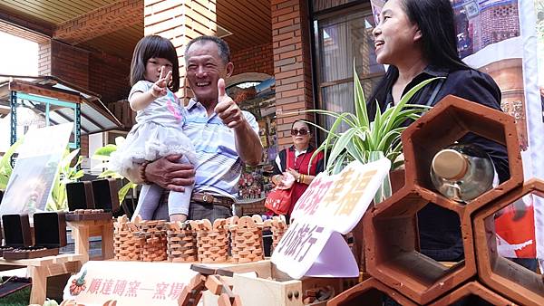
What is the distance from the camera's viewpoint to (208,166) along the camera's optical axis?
161 cm

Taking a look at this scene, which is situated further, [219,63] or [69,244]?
[69,244]

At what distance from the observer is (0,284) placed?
199 cm

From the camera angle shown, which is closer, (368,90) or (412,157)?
(412,157)

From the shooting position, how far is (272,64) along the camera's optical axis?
7387mm

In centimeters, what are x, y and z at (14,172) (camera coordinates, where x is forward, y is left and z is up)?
(225, 128, -10)

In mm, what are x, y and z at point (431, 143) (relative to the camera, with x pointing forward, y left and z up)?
(726, -256, 15)

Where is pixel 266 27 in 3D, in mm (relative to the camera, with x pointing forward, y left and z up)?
(6848, 89, 1903)

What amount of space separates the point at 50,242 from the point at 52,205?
34.1 inches

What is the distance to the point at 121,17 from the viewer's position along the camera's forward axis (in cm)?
617

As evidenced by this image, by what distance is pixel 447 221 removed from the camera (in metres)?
0.96

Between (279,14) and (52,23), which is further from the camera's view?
(52,23)

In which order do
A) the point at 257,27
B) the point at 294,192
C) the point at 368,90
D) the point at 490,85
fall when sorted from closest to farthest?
the point at 490,85, the point at 294,192, the point at 368,90, the point at 257,27

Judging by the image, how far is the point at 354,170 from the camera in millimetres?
753

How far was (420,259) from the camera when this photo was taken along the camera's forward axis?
2.57 ft

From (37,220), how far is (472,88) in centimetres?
160

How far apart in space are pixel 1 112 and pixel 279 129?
13.3 feet

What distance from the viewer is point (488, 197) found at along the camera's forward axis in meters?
0.59

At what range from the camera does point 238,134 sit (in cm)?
140

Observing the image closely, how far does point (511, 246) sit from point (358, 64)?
379 centimetres

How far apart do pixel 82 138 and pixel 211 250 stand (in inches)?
304

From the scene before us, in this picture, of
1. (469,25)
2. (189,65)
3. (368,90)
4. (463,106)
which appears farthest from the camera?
(368,90)

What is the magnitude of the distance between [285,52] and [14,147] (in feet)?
10.8
